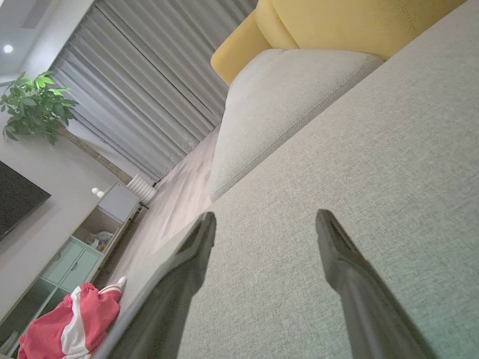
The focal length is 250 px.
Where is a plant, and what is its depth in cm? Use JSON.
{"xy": [36, 107], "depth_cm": 262.4}
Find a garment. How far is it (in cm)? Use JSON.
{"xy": [72, 323], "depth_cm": 38.9}
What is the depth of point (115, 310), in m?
0.439
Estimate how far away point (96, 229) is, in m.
2.723
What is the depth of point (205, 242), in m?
0.092
